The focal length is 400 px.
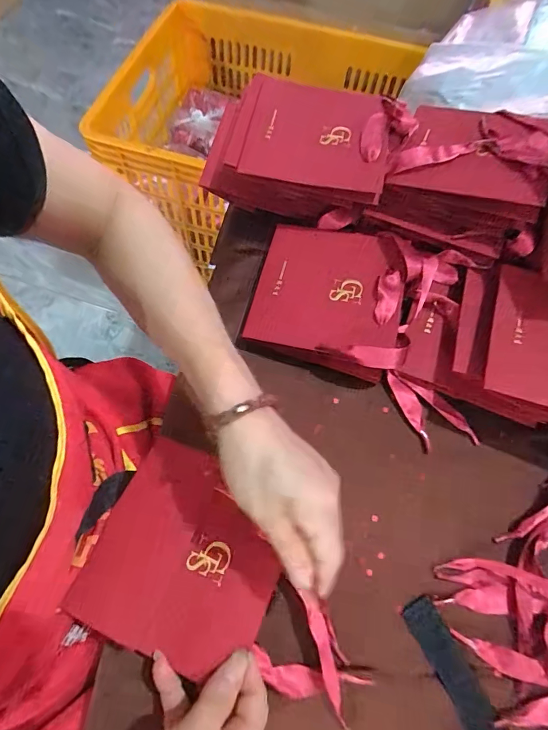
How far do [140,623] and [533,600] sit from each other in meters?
0.297

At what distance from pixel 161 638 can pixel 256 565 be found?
0.079 m

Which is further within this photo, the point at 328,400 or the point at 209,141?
the point at 209,141

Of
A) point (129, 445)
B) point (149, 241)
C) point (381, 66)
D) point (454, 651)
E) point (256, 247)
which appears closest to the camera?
point (149, 241)

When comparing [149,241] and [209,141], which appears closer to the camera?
[149,241]

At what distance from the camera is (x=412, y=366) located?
0.368 meters

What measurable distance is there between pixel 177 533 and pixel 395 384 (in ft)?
0.755

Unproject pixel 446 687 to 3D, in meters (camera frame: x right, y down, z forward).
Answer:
(0.124, 0.233, 0.295)

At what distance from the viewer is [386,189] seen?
0.393 metres

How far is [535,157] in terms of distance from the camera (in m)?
0.368

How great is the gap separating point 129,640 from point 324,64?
1083 mm

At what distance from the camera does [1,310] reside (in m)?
0.185

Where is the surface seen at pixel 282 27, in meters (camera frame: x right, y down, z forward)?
(0.017, -0.729, 0.856)

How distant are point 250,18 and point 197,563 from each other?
1050 millimetres

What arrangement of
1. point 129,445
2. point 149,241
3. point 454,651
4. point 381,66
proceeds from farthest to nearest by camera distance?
point 381,66
point 129,445
point 454,651
point 149,241

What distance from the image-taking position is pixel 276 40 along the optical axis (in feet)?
2.889

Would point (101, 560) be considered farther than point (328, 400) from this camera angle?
No

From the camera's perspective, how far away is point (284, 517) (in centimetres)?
23.4

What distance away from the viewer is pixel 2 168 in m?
0.201

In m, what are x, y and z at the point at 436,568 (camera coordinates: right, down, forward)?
(0.129, 0.163, 0.325)

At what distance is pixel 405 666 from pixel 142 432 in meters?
0.295

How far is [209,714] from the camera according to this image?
231 millimetres

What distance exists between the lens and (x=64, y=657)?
0.298m
